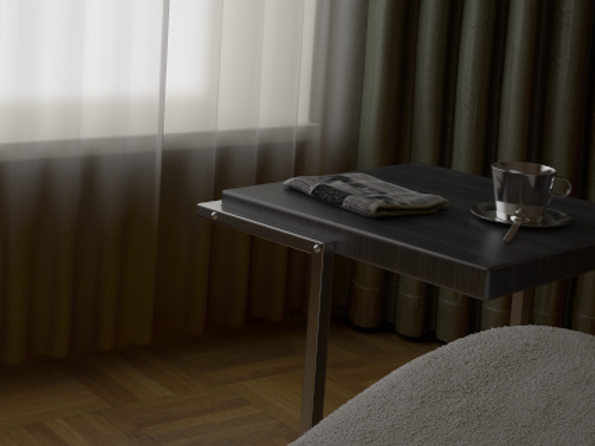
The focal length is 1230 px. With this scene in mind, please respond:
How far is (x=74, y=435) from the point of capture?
7.45 ft

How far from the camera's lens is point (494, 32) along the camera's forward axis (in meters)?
2.72

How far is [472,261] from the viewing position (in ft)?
5.41

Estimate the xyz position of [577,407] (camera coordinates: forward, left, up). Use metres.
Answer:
(1.22, -0.27, -0.18)

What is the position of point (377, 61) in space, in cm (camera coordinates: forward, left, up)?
(278, -18, 37)

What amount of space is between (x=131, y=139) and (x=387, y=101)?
624 millimetres

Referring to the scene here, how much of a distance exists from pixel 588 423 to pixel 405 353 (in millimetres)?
1635

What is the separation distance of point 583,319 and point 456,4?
2.49 feet

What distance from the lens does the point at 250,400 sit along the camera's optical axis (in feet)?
8.18

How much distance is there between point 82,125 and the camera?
2466mm

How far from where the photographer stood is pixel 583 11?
8.71ft

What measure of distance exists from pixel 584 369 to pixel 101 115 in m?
1.43

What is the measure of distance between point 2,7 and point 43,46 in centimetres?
11

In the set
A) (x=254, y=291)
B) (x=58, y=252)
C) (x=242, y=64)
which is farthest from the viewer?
(x=254, y=291)

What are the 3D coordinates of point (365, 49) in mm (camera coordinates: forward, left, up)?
(2858, -160, 408)

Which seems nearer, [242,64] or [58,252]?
[58,252]

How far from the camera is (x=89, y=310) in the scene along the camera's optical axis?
102 inches

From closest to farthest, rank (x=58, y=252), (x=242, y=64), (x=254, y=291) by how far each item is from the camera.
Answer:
(x=58, y=252)
(x=242, y=64)
(x=254, y=291)

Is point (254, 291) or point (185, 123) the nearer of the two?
point (185, 123)

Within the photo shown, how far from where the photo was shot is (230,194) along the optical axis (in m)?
1.95

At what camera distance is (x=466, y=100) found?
108 inches

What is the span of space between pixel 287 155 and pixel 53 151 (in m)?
0.57

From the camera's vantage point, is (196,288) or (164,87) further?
(196,288)
